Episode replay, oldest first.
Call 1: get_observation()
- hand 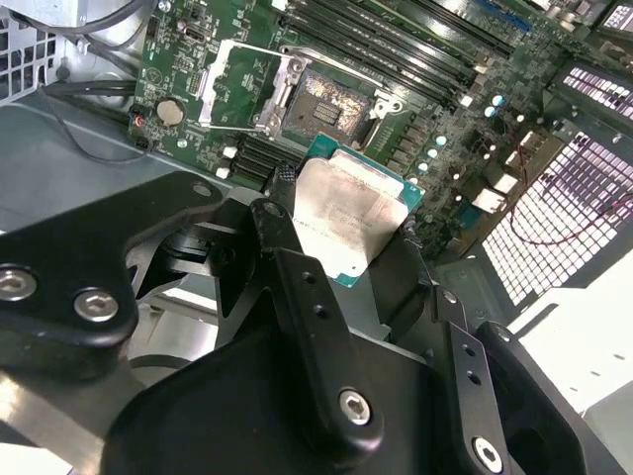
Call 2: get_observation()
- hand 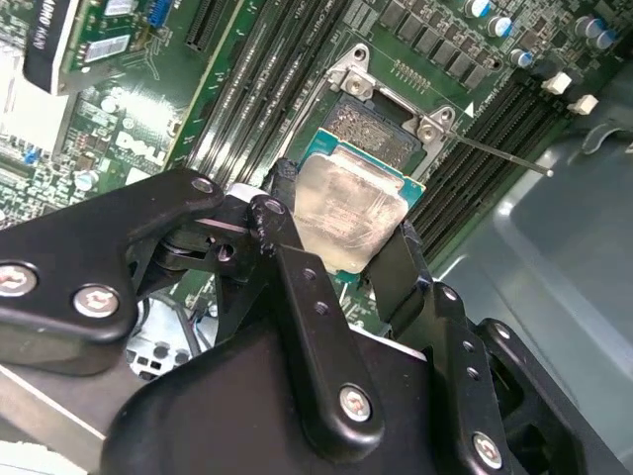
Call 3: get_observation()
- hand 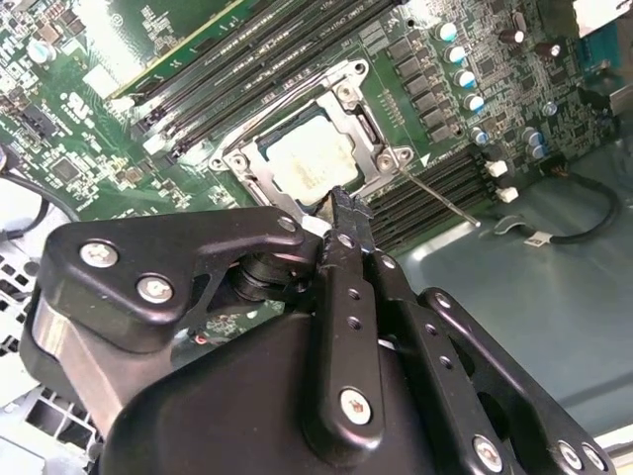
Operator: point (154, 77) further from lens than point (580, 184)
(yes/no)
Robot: No.
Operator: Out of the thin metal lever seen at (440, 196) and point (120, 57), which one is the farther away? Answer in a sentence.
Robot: Between the thin metal lever seen at (440, 196) and point (120, 57), the object deeper in the scene is the thin metal lever seen at (440, 196).
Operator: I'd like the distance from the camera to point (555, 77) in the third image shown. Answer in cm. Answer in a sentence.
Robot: The picture puts point (555, 77) in the third image shown at a depth of 21.1 centimeters.
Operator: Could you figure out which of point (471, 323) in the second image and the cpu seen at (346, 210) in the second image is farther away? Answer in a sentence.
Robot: Of point (471, 323) in the second image and the cpu seen at (346, 210) in the second image, the one farther from the camera is the cpu seen at (346, 210) in the second image.
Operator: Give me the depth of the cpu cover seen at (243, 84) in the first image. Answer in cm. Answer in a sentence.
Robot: The range from the camera to the cpu cover seen at (243, 84) in the first image is 30.0 centimeters.
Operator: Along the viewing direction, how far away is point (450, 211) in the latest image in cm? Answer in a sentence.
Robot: Point (450, 211) in the latest image is at a depth of 25.0 centimeters.
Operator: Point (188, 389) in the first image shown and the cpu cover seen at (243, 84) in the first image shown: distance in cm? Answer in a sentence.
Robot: Measured point to point, point (188, 389) in the first image shown and the cpu cover seen at (243, 84) in the first image shown are 27.9 centimeters apart.
